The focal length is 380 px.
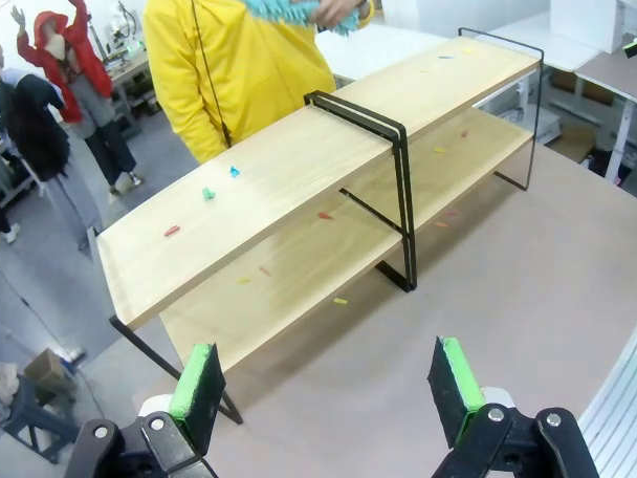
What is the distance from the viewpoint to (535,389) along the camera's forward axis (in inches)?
20.84

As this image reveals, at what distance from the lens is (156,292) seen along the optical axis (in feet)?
1.30

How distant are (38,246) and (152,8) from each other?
2.87 meters

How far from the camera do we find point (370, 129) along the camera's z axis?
0.50 meters

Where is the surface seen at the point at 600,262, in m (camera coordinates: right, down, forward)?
(0.597, 0.046, 0.646)

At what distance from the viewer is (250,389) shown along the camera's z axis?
652mm

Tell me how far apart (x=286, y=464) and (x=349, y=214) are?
44.5cm

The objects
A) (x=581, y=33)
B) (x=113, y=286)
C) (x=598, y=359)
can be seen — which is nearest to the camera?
(x=113, y=286)

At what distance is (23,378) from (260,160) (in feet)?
5.58

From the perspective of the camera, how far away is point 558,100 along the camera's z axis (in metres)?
2.30

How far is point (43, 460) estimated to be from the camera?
4.408 feet

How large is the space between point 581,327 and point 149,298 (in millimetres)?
709

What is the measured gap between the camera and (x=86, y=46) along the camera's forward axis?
76.43 inches

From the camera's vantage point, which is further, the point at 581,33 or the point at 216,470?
the point at 581,33

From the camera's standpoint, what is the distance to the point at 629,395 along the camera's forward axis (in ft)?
1.52

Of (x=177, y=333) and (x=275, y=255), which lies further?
(x=275, y=255)

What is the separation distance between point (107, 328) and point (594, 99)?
3.67 meters

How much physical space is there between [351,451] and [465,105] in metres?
0.57

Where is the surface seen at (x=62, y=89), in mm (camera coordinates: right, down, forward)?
(-1684, -995, 1966)

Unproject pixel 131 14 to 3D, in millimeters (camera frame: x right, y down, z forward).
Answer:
(-2043, -2476, 3298)

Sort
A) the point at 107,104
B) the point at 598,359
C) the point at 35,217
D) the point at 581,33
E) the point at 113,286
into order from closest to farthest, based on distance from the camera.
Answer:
the point at 113,286
the point at 598,359
the point at 581,33
the point at 107,104
the point at 35,217

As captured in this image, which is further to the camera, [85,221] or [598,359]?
[85,221]

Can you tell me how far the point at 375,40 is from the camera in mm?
1690
